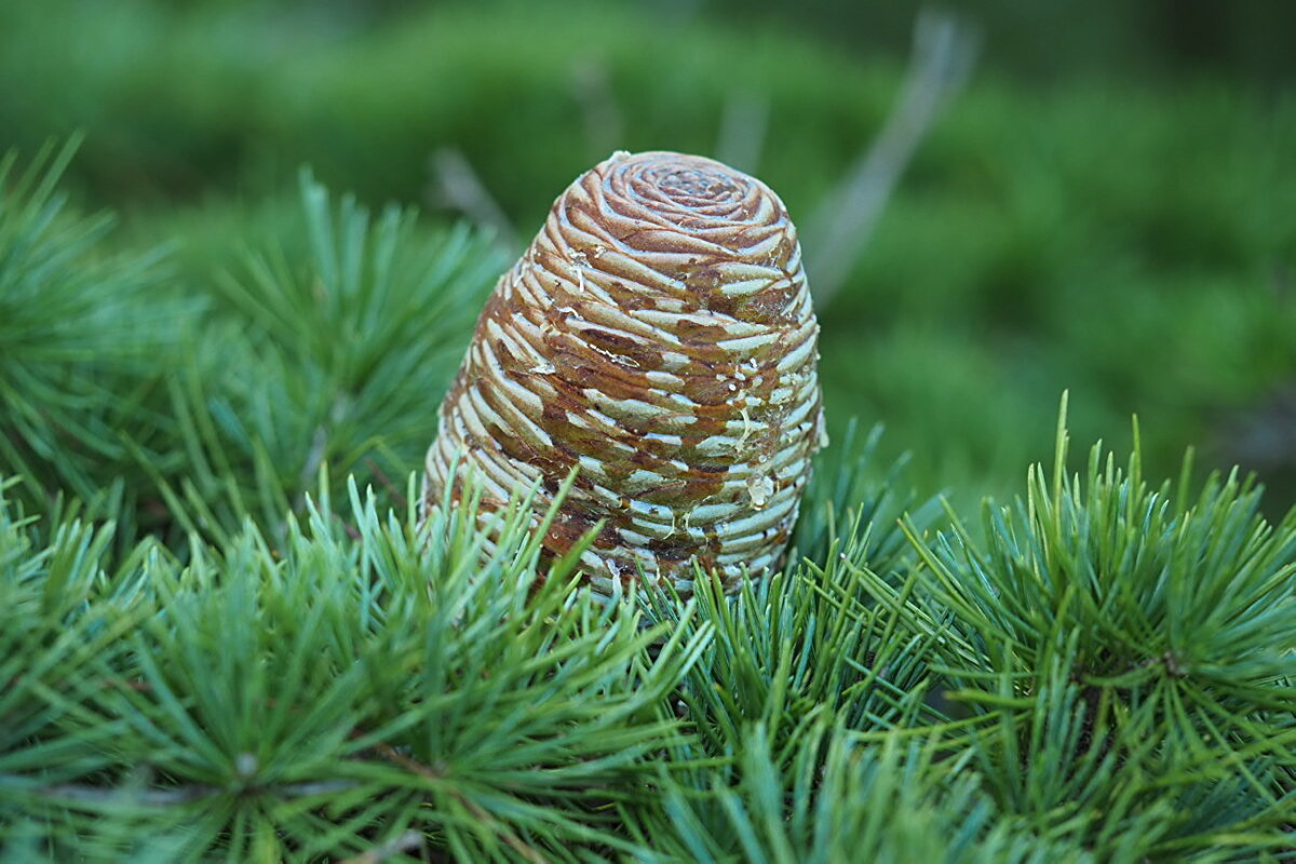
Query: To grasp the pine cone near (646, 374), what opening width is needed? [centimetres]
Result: The pine cone near (646, 374): about 5.6 cm.
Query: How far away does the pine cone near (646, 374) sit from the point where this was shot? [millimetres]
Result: About 282 mm from the camera.
